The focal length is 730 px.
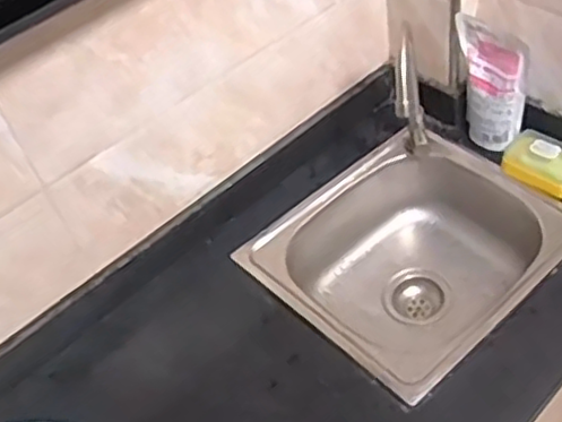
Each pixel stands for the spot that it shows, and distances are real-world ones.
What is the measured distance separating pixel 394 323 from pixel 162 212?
0.400m

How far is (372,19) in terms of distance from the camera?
1.199m

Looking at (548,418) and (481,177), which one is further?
(548,418)

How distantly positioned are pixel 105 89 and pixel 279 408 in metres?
0.433

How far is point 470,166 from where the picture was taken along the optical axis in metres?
1.163

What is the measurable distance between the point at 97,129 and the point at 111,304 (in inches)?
9.51

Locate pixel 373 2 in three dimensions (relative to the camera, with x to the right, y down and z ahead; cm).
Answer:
(15.2, -33.3, 118.5)

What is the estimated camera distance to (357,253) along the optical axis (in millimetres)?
1270

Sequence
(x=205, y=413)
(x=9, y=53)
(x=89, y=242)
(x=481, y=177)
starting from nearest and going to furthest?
(x=9, y=53), (x=205, y=413), (x=89, y=242), (x=481, y=177)

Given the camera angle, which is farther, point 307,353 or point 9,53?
point 307,353

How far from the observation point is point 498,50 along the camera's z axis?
1.088m

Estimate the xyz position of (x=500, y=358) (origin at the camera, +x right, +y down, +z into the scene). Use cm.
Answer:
(27.7, 18.6, 88.6)

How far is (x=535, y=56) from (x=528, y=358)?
490 millimetres

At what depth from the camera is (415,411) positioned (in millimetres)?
847

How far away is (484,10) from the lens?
1.129m

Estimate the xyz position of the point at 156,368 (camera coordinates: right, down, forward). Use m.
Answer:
(-0.152, 0.200, 0.955)

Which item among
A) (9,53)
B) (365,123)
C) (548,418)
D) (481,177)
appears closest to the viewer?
(9,53)

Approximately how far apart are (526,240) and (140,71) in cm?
60.4

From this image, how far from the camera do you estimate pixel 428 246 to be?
4.056 feet

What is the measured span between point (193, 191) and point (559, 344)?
0.555m

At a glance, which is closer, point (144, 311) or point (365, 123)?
point (144, 311)

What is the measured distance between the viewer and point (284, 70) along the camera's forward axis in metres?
1.112

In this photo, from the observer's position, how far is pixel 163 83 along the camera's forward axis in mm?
976
